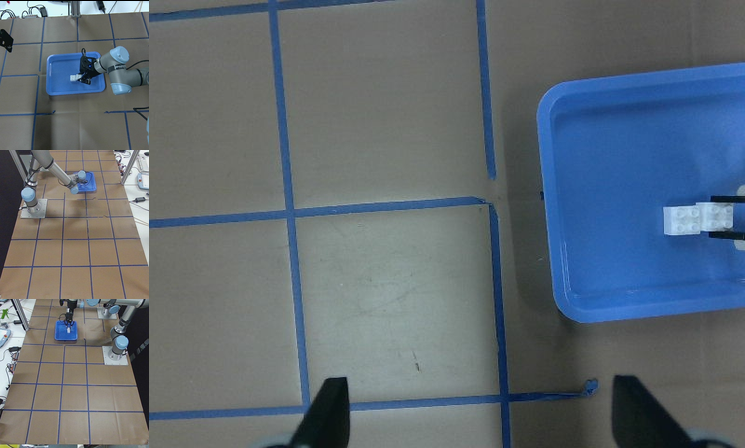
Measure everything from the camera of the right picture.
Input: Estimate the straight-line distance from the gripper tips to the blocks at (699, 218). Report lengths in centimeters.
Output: 42
